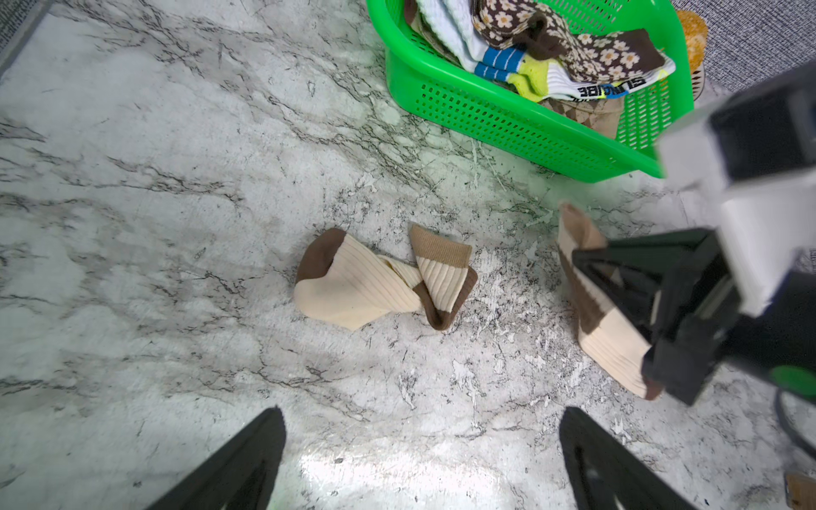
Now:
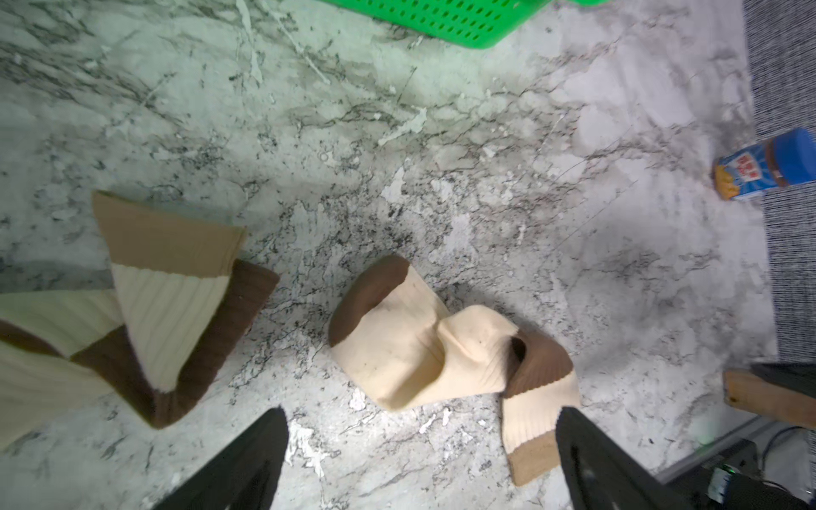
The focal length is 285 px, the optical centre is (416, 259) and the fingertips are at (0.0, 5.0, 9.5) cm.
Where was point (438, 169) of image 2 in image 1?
[556, 245]
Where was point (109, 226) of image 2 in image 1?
[418, 239]
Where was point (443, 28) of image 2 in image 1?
[566, 170]
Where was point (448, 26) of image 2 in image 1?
[572, 171]
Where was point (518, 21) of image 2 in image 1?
[611, 174]
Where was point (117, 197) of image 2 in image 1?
[422, 228]
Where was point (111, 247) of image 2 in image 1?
[415, 249]
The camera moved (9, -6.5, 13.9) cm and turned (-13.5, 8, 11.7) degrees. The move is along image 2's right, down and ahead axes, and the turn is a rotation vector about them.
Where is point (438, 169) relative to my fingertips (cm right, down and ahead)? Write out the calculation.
Same point in image 1: (556, 245)
Lens distortion: small
Without the rotation = (556, 245) rotated by (13.5, -8, -11.7) degrees = (503, 154)
Disparity in x = 503 - 438 = 65 px
Pixels from centre = 503 - 416 = 87 px
Depth = (focal length * move right - pixels from centre * move ahead) / disparity = (285 * 9 - 87 * 13.9) / 65 = (2565 - 1209.3) / 65 = 1355.7 / 65 = 20.9 cm
Right of the camera ≈ 1.6 cm
Down from the camera ≈ -6.2 cm
From the fingertips = (right, down, depth) - fingertips = (1.6, -6.2, 20.9) - (0.0, 5.0, 9.5) = (1.6, -11.2, 11.4) cm
Between the fingers? no
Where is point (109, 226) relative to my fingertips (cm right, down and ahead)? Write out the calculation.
Same point in image 1: (418, 239)
Lens distortion: small
Without the rotation = (418, 239) rotated by (13.5, -8, -11.7) degrees = (366, 173)
Disparity in x = 366 - 109 = 257 px
Pixels from centre = 366 - 416 = -50 px
Depth = (focal length * move right - pixels from centre * move ahead) / disparity = (285 * 9 - (-50) * 13.9) / 257 = (2565 - (-695)) / 257 = 3260 / 257 = 12.7 cm
Right of the camera = (x - centre x) * depth / focal length = (109 - 416) * 12.7 / 285 = -13.7 cm
Down from the camera = (y - centre y) * depth / focal length = (226 - 259) * 12.7 / 285 = -1.5 cm
From the fingertips = (right, down, depth) - fingertips = (-13.7, -1.5, 12.7) - (0.0, 5.0, 9.5) = (-13.7, -6.5, 3.2) cm
Between the fingers? no
